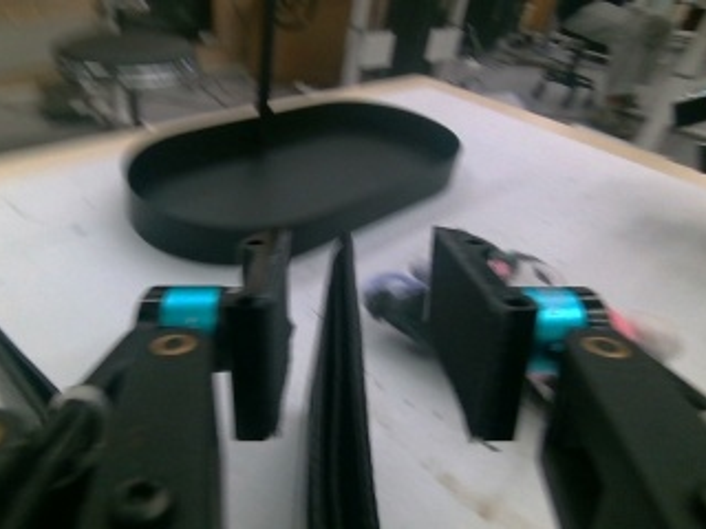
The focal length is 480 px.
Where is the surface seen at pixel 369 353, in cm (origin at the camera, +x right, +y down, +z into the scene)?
(0.8, 4.6, 24.8)

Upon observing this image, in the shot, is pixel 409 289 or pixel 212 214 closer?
pixel 409 289

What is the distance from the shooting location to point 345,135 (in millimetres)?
479

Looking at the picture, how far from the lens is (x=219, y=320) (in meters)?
0.084

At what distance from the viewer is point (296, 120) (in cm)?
44.6

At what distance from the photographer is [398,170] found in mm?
434

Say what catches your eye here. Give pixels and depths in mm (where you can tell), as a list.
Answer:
- toy (391, 296): 249 mm
- thin flat black panel (343, 386)

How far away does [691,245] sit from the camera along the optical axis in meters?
0.401

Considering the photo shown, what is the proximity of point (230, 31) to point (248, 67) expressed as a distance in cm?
20.4

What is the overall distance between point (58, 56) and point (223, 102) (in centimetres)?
138.9

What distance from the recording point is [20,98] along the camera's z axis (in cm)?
199.3

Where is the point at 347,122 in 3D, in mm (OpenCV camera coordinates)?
(-6, -143, 482)

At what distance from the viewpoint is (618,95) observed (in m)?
2.647

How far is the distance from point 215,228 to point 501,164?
12.63 inches

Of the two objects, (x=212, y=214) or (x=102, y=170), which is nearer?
(x=212, y=214)

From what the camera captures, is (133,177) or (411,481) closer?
(411,481)

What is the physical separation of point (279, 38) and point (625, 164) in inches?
87.30

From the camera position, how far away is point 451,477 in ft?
0.656
